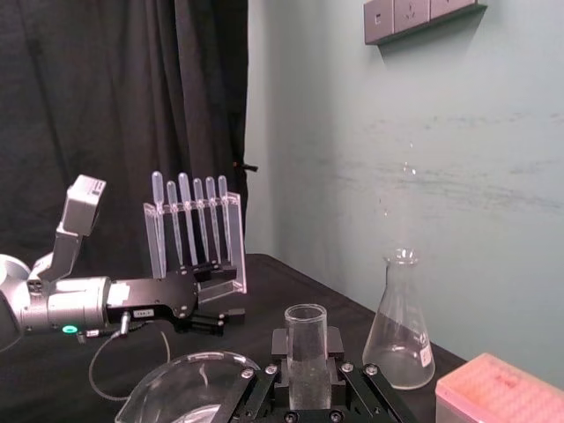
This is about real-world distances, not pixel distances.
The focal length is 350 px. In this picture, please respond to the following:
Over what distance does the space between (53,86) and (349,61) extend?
2.870 feet

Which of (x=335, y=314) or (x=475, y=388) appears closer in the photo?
(x=475, y=388)

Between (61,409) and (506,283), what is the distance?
0.73 meters

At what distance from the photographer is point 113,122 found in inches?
43.80

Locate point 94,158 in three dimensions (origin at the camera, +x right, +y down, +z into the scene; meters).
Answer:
(-0.617, -0.191, 1.116)

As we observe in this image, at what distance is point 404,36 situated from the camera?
744 mm

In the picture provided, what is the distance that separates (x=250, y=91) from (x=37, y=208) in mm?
869

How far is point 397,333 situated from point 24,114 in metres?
1.19

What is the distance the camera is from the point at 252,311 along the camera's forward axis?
23.68 inches

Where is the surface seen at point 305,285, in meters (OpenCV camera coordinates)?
(0.040, 0.137, 0.690)

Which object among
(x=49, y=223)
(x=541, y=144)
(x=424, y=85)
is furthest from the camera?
(x=49, y=223)

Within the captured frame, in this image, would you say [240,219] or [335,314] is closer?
[335,314]

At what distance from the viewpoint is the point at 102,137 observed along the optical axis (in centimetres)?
110.9

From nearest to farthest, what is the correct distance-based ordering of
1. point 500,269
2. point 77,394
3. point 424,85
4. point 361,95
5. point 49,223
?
point 77,394 → point 500,269 → point 424,85 → point 361,95 → point 49,223

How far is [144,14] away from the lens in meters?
0.99

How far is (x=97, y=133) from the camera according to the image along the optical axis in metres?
1.10

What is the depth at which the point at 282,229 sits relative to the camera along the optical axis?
54.12 inches

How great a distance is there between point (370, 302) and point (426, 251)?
0.893 feet

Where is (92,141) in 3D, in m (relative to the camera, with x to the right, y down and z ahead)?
(-0.618, -0.242, 1.102)

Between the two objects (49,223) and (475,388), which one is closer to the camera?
(475,388)

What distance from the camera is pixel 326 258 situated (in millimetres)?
1154

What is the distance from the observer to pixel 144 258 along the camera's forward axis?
48.43 inches

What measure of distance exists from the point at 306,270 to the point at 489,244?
2.307 feet
